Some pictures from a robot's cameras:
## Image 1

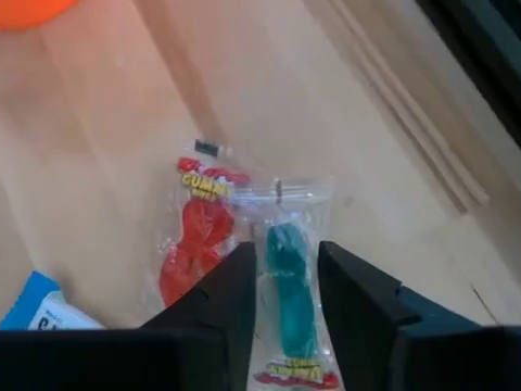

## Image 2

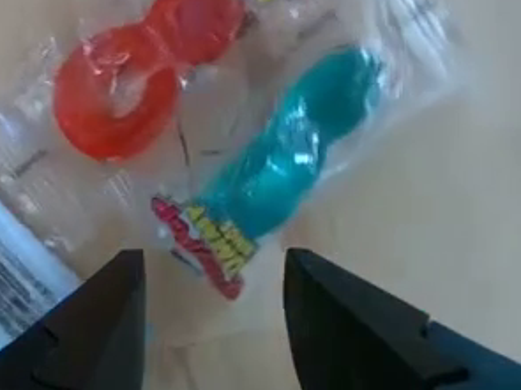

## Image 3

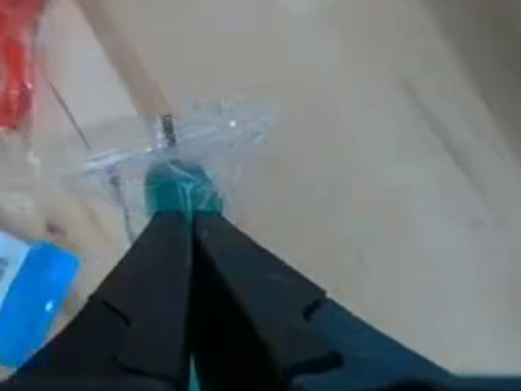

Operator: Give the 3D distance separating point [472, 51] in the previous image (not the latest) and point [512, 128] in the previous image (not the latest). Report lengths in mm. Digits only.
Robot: 18
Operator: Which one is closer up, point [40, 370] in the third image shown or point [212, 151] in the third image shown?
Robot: point [40, 370] in the third image shown
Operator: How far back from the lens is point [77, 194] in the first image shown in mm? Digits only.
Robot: 143
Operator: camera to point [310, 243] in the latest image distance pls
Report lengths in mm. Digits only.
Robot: 171
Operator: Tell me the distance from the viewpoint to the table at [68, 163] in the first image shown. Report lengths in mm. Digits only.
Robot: 146
